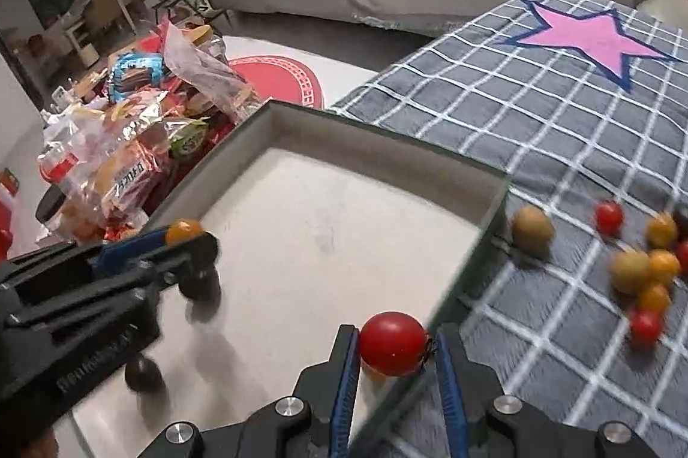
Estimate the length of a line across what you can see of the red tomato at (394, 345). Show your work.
Physical size ≈ 2.2 cm
Endpoints: (394, 311), (394, 377)
Size in pixels = 377 − 311 = 66 px
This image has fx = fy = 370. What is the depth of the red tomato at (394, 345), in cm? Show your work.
Distance from the camera = focal length × physical size / size in pixels = 370 × 2.2 / 66 = 12.3 cm
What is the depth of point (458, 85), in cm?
31.1
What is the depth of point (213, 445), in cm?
6.4
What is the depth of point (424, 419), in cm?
17.1
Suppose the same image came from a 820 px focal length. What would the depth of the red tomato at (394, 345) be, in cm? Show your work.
Distance from the camera = focal length × physical size / size in pixels = 820 × 2.2 / 66 = 27.3 cm
